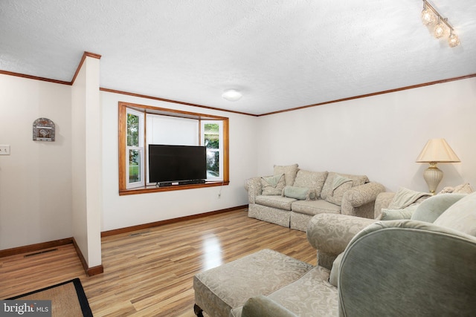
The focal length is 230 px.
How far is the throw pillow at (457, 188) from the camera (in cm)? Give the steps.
Opposite edges: (439, 191), (472, 190)
True size ≈ 34.3 cm
Size in the image = sqrt((472 - 439)^2 + (191 - 190)^2) = 33 px
Depth = focal length * true size / size in the image = 230 * 34.3 / 33 = 239.1 cm
